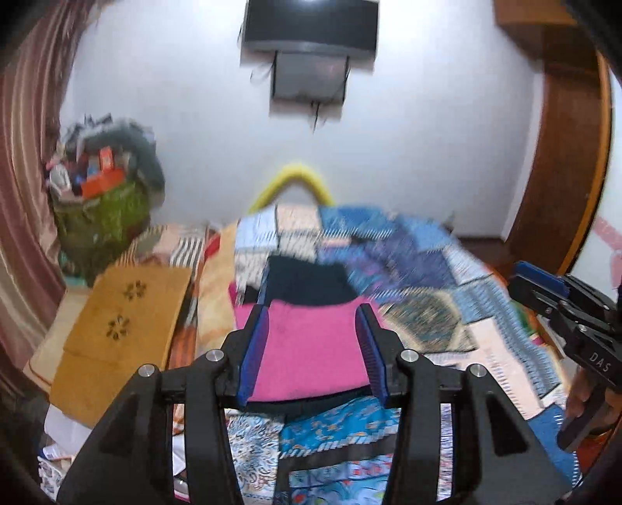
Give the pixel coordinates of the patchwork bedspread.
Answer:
(428, 295)

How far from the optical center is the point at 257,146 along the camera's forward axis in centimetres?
129.8

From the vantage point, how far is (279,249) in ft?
2.16

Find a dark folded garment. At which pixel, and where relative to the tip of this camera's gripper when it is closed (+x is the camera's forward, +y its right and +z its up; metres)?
(308, 283), offset (0.354, -0.008, -0.034)

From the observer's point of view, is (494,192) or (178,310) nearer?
(178,310)

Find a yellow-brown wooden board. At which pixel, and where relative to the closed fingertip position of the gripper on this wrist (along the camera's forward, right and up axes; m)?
[117, 333], offset (0.273, -0.466, -0.167)

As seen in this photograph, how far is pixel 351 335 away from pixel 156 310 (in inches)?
18.59

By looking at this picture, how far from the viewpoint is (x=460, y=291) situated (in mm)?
562

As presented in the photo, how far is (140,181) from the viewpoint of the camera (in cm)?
116.0

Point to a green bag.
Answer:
[100, 217]

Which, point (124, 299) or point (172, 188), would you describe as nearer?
point (124, 299)

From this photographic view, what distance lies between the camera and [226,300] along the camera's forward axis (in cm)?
52.2

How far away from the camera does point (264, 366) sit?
324 millimetres

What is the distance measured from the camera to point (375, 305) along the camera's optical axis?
0.50 metres

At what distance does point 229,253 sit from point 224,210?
3.119ft

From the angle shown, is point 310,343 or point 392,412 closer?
point 392,412

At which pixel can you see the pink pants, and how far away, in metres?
[308, 354], 0.349 metres

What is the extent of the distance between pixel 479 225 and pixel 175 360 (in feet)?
7.98

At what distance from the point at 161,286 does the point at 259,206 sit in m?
1.02

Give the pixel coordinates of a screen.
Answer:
(311, 23)

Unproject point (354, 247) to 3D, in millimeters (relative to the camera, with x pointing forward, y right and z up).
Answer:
(706, 126, 8)

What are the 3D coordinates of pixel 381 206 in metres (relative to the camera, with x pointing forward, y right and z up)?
(1.626, 0.495, 0.311)

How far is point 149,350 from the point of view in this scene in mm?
399
